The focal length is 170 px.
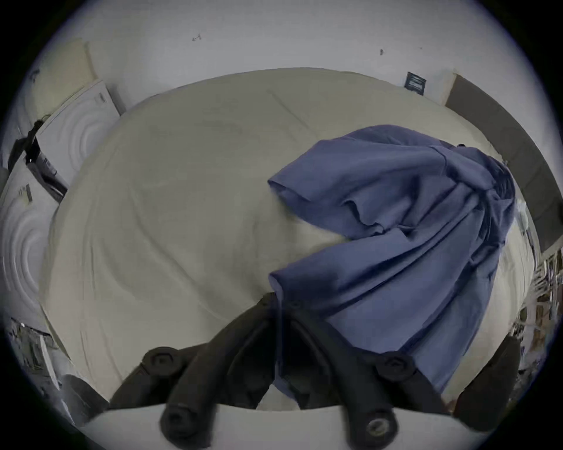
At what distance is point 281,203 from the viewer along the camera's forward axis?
14.9 centimetres

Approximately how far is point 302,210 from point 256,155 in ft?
0.301

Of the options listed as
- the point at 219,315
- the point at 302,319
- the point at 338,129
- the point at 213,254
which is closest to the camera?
the point at 302,319

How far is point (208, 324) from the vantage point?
10.3cm

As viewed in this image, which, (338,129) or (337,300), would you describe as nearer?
(337,300)

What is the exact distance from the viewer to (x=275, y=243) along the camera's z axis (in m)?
0.133

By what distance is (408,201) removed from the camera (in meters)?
0.143

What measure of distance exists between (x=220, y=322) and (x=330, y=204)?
13.0cm

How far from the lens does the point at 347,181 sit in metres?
0.135

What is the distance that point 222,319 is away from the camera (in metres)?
0.106

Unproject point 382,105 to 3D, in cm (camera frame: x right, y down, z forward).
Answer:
(24.9, -29.9, 29.1)

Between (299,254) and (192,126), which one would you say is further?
(192,126)

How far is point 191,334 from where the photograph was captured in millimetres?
98

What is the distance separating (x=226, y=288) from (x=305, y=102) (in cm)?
33.4

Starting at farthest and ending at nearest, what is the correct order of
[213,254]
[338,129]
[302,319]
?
1. [338,129]
2. [213,254]
3. [302,319]

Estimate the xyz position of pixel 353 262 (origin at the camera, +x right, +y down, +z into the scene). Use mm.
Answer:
(58, 30, 125)

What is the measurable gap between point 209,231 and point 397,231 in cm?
17.1

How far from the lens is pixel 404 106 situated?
32.2 cm

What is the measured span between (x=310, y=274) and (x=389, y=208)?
100mm

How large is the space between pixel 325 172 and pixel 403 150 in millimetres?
99

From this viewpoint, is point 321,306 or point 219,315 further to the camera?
point 321,306

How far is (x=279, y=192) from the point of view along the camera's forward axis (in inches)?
5.76

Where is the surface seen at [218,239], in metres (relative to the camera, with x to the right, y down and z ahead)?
(-0.053, 0.012, 0.133)
